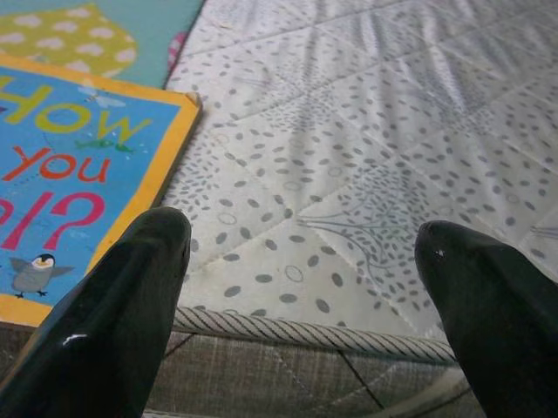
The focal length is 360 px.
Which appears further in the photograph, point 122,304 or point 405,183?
point 405,183

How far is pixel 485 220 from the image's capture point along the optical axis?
236 mm

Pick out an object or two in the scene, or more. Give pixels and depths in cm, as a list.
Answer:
- book (61, 191): 19.0 cm

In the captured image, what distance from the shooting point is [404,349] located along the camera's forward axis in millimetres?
174

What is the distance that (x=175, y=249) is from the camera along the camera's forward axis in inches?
3.36

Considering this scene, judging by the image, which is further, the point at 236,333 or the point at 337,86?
the point at 337,86

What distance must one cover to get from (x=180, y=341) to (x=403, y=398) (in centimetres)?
11.3

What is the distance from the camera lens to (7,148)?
20.3 cm

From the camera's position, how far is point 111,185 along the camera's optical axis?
0.655 feet

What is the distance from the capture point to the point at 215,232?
20.3cm

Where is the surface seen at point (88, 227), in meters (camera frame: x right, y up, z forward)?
(-0.097, -0.008, 0.178)

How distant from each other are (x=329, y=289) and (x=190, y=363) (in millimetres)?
78

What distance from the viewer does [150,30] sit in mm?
330

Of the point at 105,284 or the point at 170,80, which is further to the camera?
the point at 170,80

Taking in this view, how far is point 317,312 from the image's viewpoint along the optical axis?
7.09 inches

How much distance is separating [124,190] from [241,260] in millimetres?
77

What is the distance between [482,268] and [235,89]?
0.265 metres

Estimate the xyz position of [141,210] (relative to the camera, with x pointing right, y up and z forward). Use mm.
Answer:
(-76, 1, 192)
